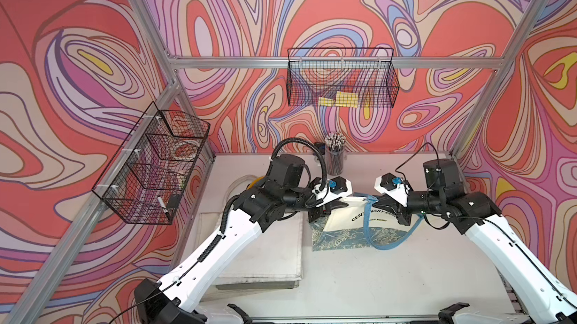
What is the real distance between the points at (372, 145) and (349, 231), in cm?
57.0
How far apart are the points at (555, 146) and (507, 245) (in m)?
0.48
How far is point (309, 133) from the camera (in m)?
1.19
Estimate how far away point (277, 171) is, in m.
0.53
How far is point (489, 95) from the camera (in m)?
1.00
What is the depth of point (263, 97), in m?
1.04
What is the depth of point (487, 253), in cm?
48.4
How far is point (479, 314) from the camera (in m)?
0.59
